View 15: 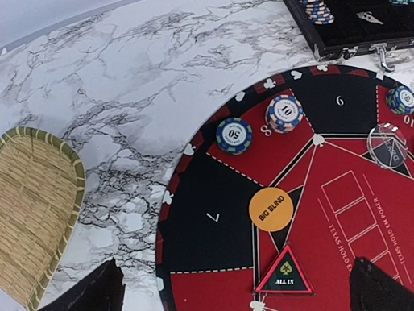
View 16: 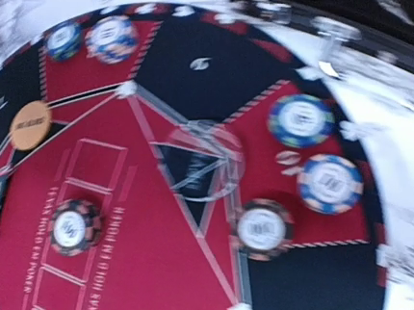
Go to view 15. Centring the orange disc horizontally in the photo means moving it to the left.
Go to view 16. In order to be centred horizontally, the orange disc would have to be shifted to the right.
